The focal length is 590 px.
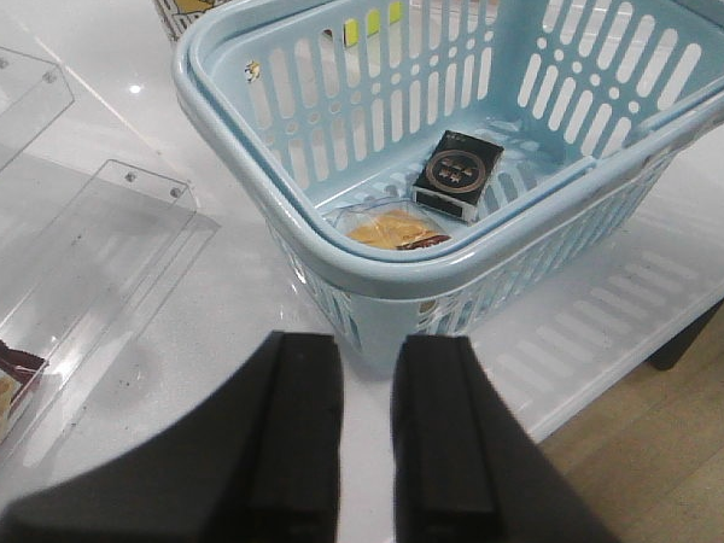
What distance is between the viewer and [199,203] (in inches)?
20.05

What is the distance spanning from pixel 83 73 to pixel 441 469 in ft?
2.136

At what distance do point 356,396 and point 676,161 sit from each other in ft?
1.164

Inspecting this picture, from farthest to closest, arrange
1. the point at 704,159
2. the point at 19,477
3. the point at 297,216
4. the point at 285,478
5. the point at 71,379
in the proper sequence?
the point at 704,159 > the point at 71,379 > the point at 19,477 > the point at 297,216 > the point at 285,478

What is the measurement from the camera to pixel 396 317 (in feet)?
1.059

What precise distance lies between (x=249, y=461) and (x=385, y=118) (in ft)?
1.404

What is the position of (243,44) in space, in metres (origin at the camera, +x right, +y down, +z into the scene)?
(-0.073, -0.140, 0.359)

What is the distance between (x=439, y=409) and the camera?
0.092 m

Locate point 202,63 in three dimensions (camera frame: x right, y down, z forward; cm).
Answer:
(-8.9, -11.6, 32.7)

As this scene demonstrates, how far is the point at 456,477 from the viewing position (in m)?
0.077

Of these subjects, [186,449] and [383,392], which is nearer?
[186,449]

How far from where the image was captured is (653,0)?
0.380 meters

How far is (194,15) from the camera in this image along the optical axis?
50.9 cm

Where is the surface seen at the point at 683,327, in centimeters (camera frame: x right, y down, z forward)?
(23.5, 4.1, 43.5)

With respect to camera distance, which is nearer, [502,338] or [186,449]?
[186,449]

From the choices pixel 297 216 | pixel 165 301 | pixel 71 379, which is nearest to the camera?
pixel 297 216

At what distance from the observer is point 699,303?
1.461 ft

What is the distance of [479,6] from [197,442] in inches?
17.79

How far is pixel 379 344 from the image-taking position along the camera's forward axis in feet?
1.212

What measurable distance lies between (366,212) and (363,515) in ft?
0.754

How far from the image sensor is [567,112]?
1.583 feet

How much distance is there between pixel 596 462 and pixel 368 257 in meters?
1.057

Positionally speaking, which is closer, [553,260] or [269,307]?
[553,260]
